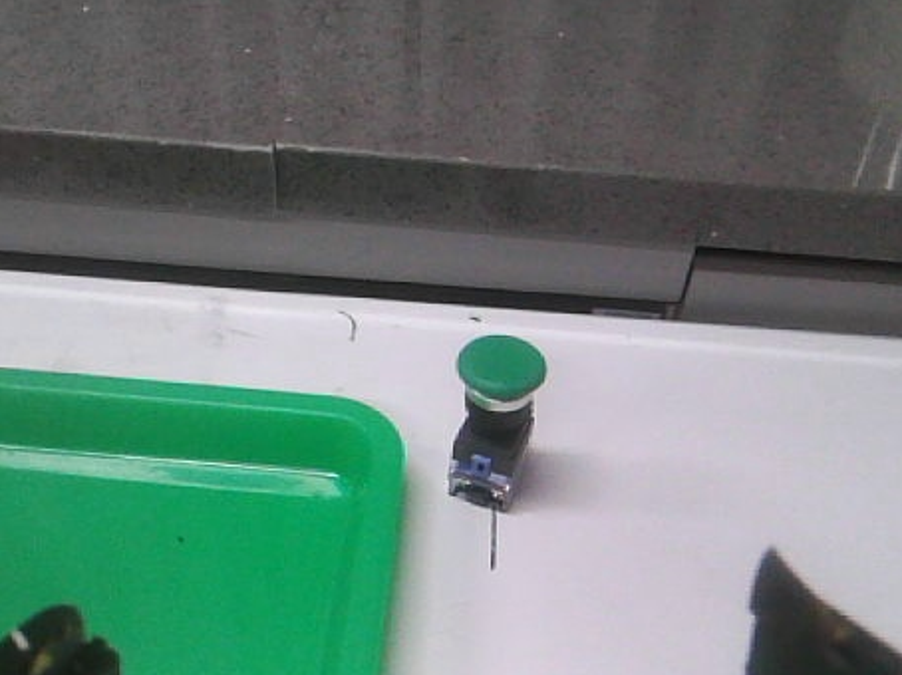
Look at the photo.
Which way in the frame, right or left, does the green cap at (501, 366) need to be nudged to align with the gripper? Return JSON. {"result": "left"}
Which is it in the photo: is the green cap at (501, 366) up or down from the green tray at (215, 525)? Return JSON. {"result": "up"}
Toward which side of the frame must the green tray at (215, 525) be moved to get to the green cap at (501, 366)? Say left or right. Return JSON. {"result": "right"}
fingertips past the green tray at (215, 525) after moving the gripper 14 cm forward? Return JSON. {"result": false}
